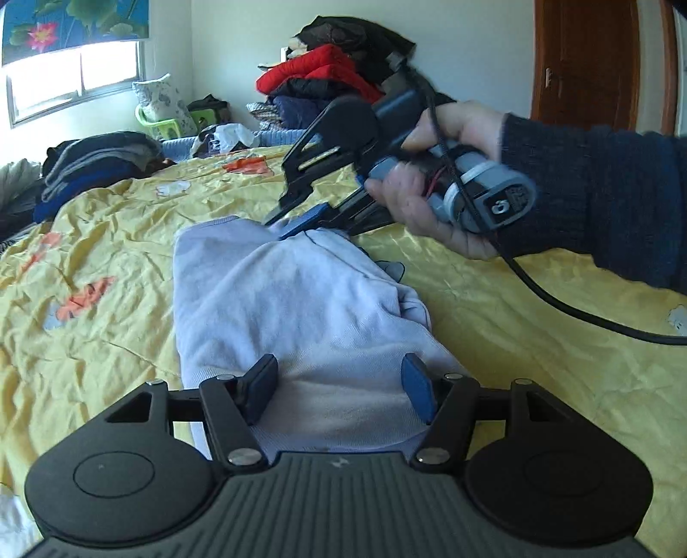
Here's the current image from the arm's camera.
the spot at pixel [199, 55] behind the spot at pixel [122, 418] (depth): 1.90 meters
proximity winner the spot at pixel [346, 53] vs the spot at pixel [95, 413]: the spot at pixel [95, 413]
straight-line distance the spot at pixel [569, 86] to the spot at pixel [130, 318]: 2.49 meters
